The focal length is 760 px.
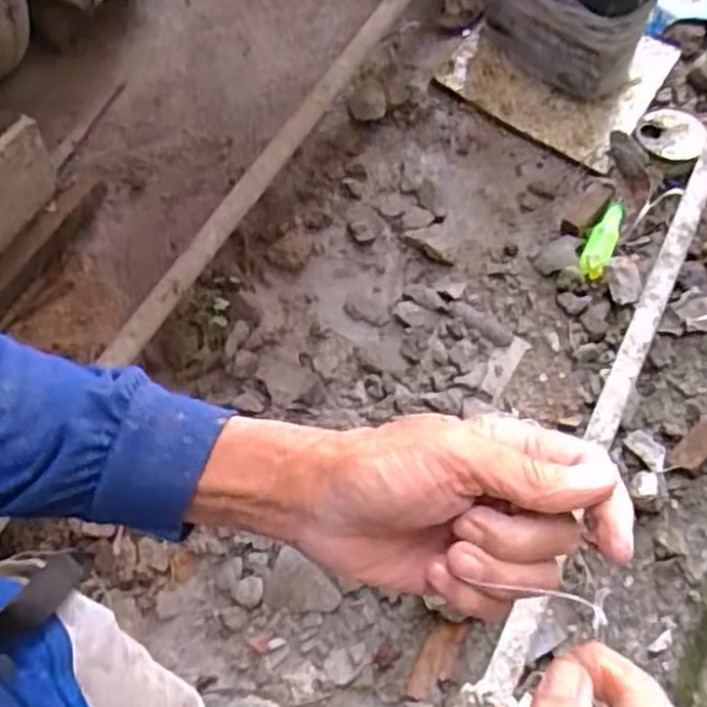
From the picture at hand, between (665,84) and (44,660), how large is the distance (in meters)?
2.11

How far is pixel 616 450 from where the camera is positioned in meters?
1.50

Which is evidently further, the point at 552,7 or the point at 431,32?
the point at 431,32

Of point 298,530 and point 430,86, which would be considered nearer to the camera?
point 298,530

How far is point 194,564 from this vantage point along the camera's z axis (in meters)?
1.40

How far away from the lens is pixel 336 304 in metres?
1.63

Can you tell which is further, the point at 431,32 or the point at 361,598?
the point at 431,32

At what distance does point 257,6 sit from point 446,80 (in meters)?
0.56

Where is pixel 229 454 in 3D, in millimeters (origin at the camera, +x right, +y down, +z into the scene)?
(-55, 45, 339)

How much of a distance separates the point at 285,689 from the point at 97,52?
163.2 centimetres

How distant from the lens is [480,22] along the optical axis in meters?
2.12

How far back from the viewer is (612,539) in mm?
299

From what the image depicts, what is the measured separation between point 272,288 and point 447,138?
0.67 meters

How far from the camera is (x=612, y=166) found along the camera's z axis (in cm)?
191.6

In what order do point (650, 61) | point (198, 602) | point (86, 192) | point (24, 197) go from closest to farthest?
point (198, 602), point (24, 197), point (86, 192), point (650, 61)

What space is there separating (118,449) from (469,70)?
6.418 feet

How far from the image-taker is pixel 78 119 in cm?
187.7

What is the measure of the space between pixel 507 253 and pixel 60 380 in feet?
5.11

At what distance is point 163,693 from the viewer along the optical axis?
69.4 cm

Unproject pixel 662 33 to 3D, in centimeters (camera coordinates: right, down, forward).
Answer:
(87.6, -90.8, 216.2)

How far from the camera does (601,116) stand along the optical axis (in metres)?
2.06

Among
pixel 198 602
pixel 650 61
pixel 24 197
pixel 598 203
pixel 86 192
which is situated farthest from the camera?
pixel 650 61

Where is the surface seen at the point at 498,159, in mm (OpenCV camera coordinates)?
(369, -494, 1941)
